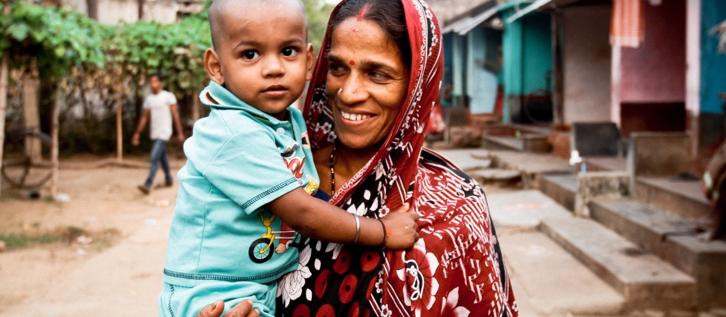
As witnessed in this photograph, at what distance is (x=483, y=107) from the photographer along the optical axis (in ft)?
61.1

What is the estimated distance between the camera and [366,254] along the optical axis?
158 centimetres

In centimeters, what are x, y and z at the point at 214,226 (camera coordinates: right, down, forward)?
(-33, 15, 150)

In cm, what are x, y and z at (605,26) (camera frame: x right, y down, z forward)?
(496, -270, 1342)

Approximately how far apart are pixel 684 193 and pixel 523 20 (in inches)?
433

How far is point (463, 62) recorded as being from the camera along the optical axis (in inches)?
880

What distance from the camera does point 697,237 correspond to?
5389mm

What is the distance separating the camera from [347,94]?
1.61 m

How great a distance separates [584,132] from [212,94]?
8.77m

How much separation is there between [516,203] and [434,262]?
7419mm

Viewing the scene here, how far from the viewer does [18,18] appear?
7664 millimetres

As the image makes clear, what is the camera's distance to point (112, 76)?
43.5 ft

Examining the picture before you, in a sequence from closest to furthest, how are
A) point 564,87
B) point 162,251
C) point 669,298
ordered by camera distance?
point 669,298
point 162,251
point 564,87

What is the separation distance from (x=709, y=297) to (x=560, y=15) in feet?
30.9

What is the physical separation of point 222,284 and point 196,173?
26 centimetres

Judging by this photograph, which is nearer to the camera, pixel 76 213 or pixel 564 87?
pixel 76 213

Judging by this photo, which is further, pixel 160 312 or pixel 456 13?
pixel 456 13

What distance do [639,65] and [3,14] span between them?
8.43 meters

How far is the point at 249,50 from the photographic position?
1.60 metres

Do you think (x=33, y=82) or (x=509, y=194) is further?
(x=33, y=82)

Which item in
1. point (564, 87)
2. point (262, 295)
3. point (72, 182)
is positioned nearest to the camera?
point (262, 295)

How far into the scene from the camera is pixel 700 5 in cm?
731

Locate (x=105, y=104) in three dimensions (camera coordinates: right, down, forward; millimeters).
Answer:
(-5566, -1171, 14554)
